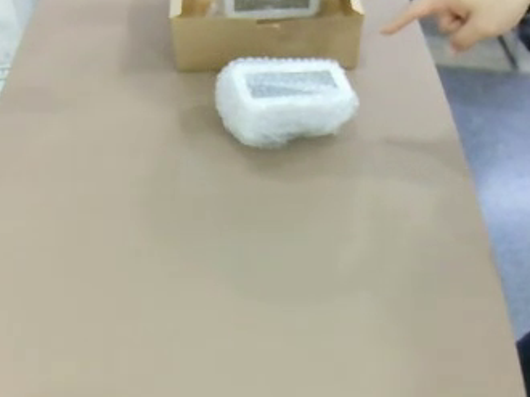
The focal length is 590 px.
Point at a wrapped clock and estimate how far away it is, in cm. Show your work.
Position in the image: (283, 100)
Edges: (216, 102), (357, 102)
Size in the image = 357 - 216 = 141 px
Actual size ≈ 16.0 cm
Depth = focal length · actual size / size in the image = 590 · 16.0 / 141 = 67.0 cm
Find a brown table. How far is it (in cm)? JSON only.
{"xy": [201, 278], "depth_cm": 57.7}
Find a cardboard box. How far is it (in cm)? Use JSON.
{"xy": [195, 36], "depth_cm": 70.2}
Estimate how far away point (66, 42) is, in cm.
79.7
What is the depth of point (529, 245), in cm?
169.4
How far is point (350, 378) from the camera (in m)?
0.517
